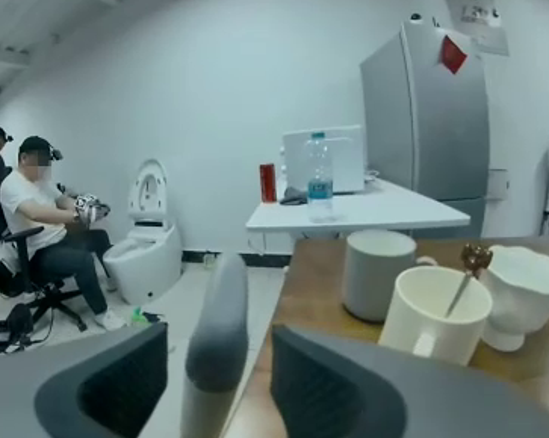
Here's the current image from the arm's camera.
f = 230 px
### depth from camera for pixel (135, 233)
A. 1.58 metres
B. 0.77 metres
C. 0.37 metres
A

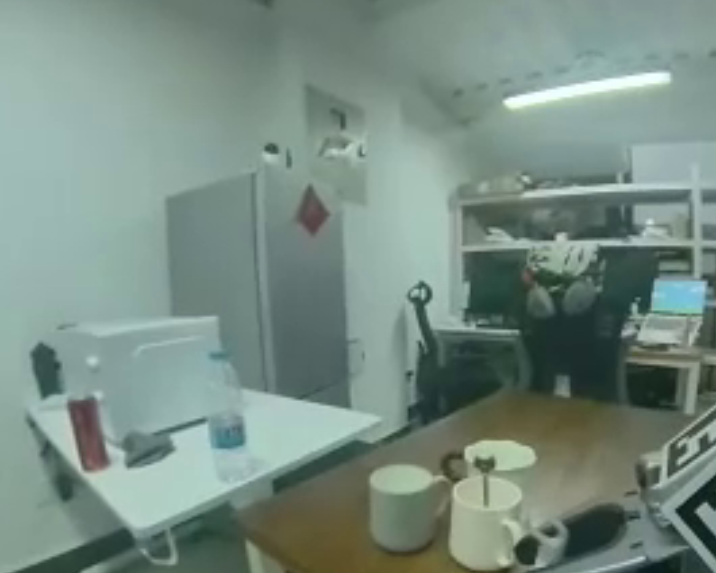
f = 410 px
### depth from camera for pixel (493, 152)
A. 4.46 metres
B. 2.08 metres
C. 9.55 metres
A

